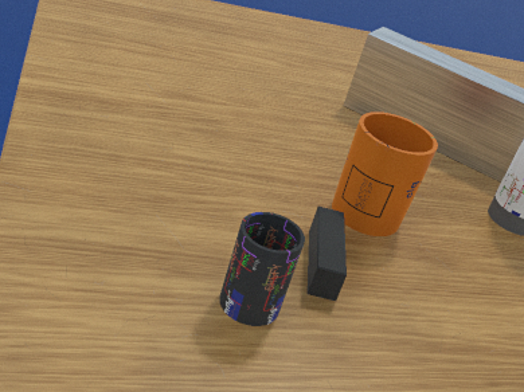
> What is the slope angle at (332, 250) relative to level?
0 deg
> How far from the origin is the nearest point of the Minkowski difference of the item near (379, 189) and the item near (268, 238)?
4in
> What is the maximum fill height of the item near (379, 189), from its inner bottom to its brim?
3in
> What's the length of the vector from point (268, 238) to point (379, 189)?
4in
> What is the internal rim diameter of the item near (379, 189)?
2in
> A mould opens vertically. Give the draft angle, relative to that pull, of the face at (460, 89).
0 deg
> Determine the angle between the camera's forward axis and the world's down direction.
58 deg
